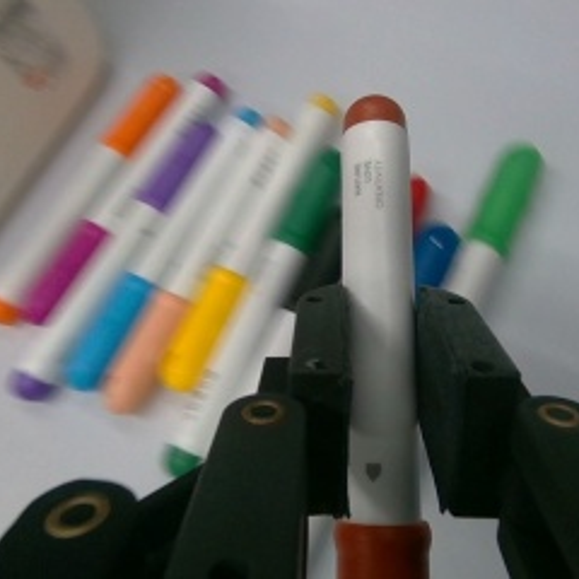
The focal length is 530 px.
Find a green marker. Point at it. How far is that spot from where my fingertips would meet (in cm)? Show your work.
Where the fingertips would meet: pixel (369, 320), depth ≈ 11.2 cm
Green marker: pixel (486, 244), depth ≈ 18.5 cm
Forward = object depth − fingertip depth = 18.5 − 11.2 = 7.3 cm
Right of the fingertips ≈ 4.7 cm
Down from the fingertips ≈ -2.2 cm
Straight-line distance = √(forward² + right² + down²) = √(7.3² + 4.7² + (-2.2)²) = 9.0 cm
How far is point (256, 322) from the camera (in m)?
0.18
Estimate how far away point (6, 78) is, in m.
0.23
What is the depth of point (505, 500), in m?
0.07
